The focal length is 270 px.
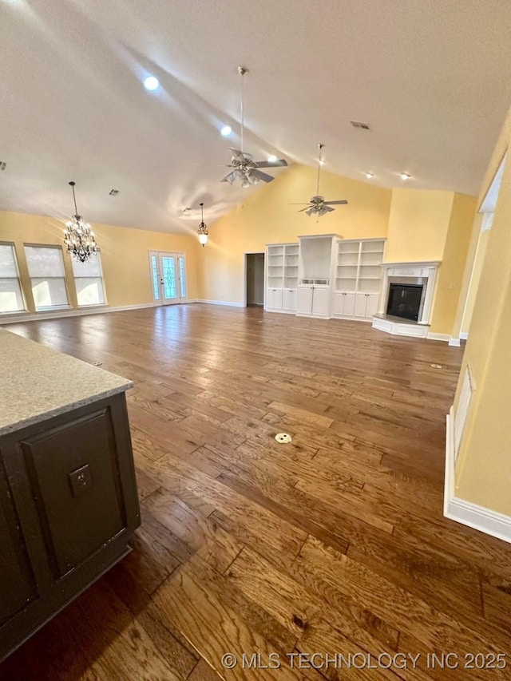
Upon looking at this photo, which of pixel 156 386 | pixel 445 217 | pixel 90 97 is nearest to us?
pixel 156 386

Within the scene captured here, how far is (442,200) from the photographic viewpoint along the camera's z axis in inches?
212

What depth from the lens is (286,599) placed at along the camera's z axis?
3.83 feet

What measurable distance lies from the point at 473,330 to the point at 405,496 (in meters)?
1.30

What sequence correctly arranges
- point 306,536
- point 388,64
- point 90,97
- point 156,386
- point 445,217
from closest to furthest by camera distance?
point 306,536, point 388,64, point 156,386, point 90,97, point 445,217

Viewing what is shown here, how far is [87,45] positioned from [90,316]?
243 inches

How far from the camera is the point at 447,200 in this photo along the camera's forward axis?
17.4ft

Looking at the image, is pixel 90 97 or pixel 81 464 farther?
pixel 90 97

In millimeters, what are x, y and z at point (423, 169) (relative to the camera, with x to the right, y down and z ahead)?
(2632, -2676, 4262)

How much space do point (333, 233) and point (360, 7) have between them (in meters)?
6.18

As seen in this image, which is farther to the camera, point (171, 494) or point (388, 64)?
point (388, 64)

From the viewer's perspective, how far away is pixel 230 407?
2.80 meters

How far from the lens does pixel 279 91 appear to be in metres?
3.25

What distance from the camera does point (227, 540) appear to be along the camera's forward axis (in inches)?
56.5

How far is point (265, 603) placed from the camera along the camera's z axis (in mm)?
1152

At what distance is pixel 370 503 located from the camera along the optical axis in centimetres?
167

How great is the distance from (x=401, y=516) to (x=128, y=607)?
4.78 feet

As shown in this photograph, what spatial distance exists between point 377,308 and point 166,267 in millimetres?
7572

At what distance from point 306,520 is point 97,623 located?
40.9 inches

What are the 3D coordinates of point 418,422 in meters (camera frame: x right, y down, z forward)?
(1.54, 0.77, 2.56)

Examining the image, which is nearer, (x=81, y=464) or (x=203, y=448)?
(x=81, y=464)

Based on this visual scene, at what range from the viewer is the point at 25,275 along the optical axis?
7.20m

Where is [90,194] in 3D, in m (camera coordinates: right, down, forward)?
(-4.13, -3.66, 6.82)
